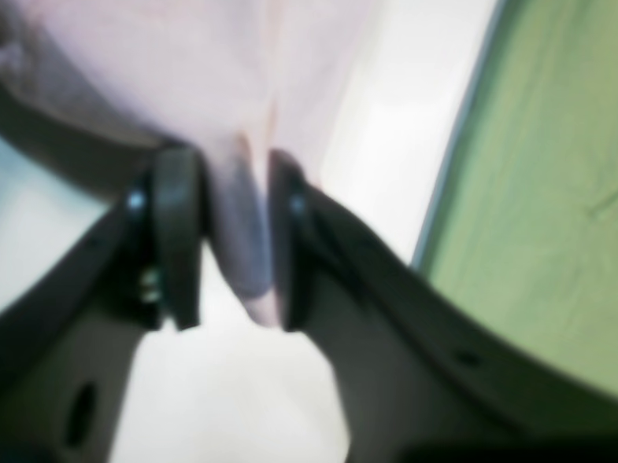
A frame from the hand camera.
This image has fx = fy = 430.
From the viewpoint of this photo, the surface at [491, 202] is 278 mm away.
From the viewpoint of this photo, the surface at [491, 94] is 263 mm away.
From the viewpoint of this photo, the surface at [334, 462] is 250 mm away.
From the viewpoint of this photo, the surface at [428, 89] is 241 mm away.
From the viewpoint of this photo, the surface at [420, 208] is 252 mm away.
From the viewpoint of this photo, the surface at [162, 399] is 188 mm away.
